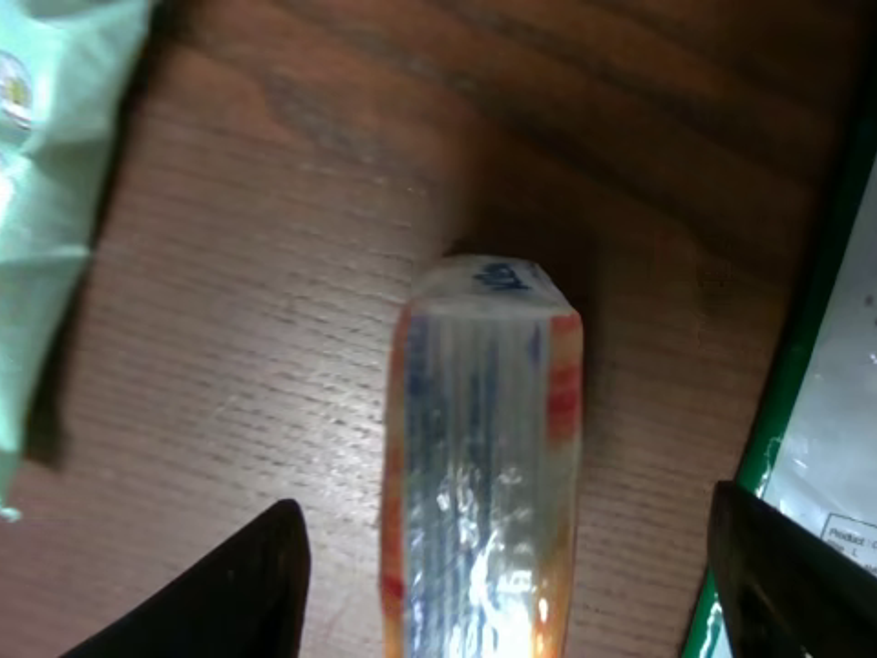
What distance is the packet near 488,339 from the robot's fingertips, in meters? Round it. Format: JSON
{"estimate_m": 0.04}

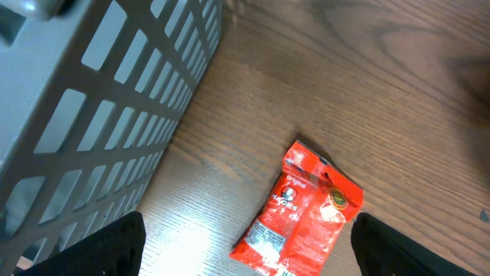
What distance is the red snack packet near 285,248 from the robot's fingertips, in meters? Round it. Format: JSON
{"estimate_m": 0.22}

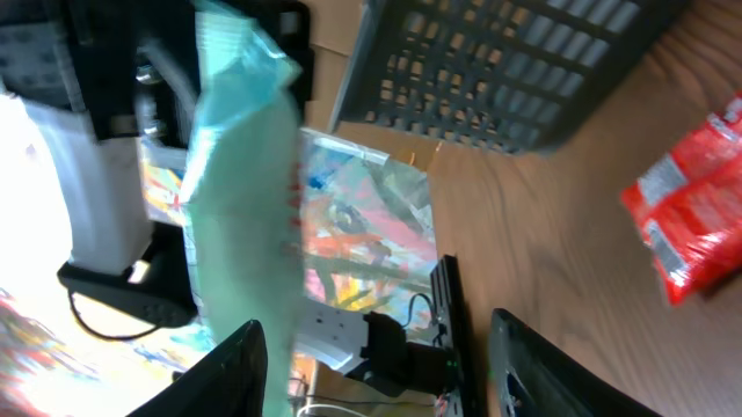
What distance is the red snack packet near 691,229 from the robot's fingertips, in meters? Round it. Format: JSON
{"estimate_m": 0.27}

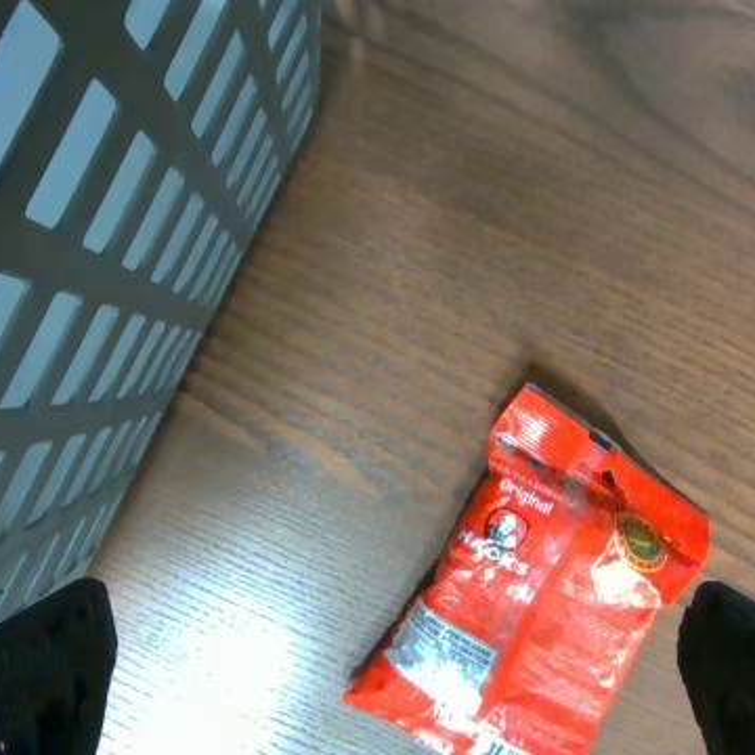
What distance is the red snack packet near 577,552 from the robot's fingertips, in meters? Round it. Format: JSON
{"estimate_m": 0.21}

